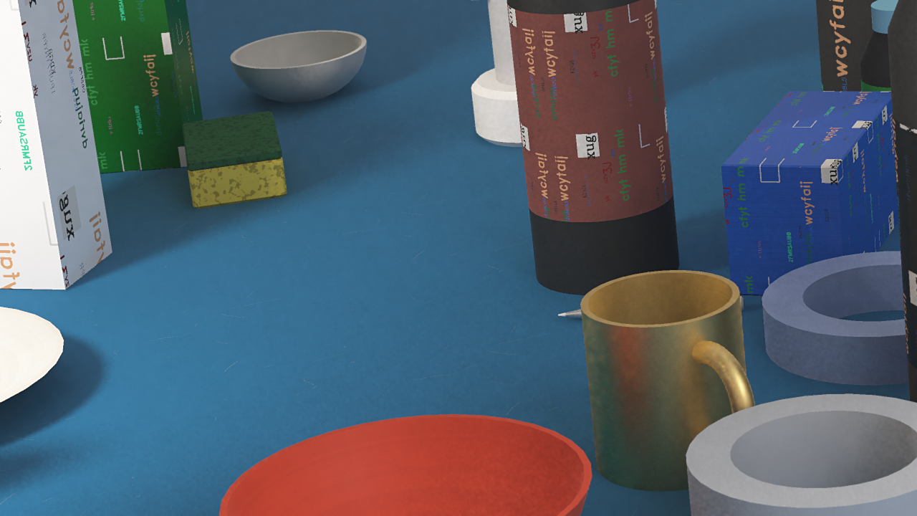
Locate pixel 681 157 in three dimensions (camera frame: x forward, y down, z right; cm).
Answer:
(166.3, -5.9, 13.1)

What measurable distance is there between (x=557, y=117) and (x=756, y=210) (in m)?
0.11

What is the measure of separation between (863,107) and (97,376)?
421mm

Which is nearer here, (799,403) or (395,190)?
(799,403)

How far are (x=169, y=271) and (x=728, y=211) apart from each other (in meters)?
0.33

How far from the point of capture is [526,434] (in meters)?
1.18

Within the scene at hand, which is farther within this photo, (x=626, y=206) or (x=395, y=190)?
(x=395, y=190)

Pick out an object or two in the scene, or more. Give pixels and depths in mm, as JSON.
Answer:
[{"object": "mug", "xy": [660, 371], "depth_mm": 1201}, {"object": "box", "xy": [810, 185], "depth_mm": 1400}]

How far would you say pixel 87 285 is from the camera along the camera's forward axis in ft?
5.12

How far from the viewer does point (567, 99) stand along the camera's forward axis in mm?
1425

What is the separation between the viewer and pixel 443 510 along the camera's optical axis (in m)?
1.19

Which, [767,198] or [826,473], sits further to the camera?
[767,198]

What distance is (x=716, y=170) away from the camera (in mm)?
1631

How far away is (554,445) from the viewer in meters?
1.17

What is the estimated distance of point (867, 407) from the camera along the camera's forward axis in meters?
1.16

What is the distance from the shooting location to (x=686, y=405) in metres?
1.21

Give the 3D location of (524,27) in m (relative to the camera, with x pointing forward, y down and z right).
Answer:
(1.426, -0.116, 0.033)

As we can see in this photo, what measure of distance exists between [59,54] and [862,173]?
44.3cm
